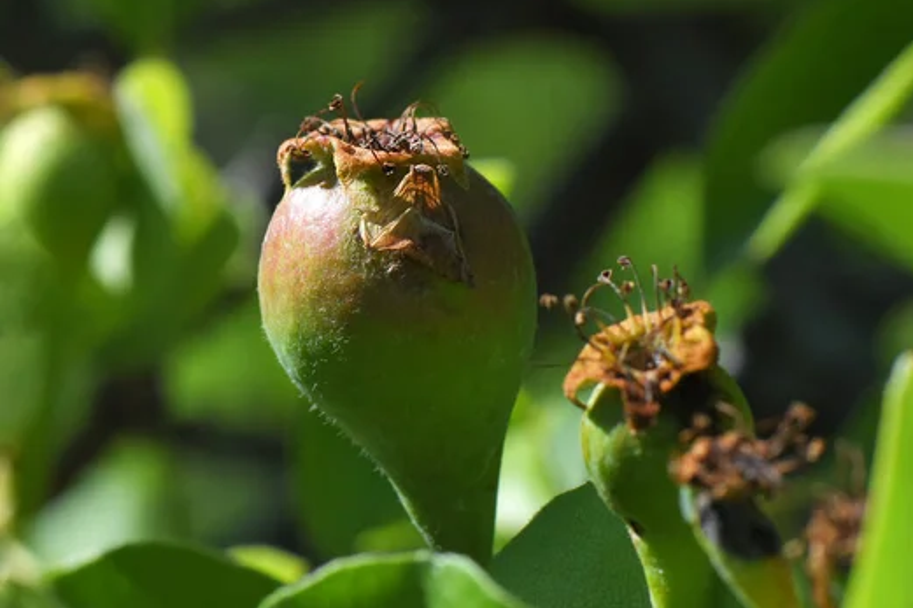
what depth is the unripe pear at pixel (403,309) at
15.1 cm
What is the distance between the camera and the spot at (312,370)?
15.4 cm
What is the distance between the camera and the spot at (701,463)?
13.9 cm
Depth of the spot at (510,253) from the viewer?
15.3 cm
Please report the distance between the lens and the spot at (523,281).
15.5 cm
